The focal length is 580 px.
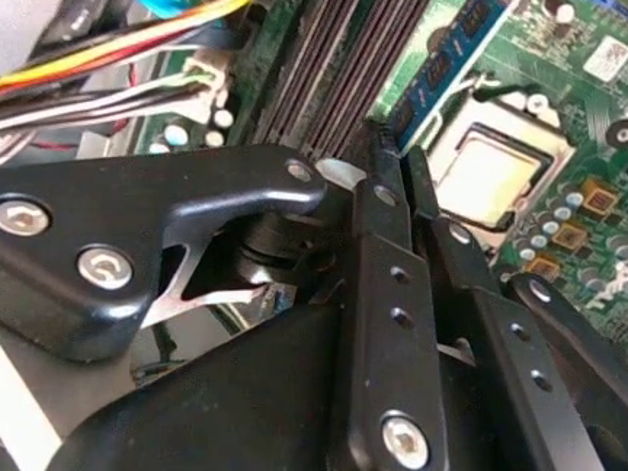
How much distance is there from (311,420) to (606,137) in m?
0.176

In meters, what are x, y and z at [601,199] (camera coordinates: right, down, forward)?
(0.107, -0.013, 0.208)

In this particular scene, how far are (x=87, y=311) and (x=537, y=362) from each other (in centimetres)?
6.5

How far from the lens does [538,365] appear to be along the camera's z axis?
88 mm

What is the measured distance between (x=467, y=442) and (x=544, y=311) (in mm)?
46

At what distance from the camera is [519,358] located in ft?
0.288

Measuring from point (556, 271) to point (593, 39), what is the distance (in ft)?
0.311

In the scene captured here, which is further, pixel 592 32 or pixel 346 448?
pixel 592 32

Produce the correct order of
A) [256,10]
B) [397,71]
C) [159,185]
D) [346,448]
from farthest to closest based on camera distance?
[397,71]
[256,10]
[159,185]
[346,448]

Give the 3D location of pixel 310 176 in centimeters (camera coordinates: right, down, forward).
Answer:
(-0.1, -1.2, 11.7)

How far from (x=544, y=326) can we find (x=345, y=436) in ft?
0.208

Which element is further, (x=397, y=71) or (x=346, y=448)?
(x=397, y=71)

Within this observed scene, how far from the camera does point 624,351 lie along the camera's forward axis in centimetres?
26.2

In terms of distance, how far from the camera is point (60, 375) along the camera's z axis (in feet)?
0.235

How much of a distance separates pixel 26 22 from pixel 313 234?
0.496 ft

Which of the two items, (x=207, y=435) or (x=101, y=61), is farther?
(x=101, y=61)

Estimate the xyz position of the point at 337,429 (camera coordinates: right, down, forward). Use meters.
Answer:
(0.003, 0.022, 0.068)

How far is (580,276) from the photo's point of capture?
0.783 feet

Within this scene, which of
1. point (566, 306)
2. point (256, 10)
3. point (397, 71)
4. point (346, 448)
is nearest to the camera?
point (346, 448)

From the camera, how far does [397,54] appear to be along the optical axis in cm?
18.0

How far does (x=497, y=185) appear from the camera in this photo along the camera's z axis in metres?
0.208

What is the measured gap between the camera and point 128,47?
0.138m

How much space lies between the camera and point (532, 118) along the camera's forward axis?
0.633 ft
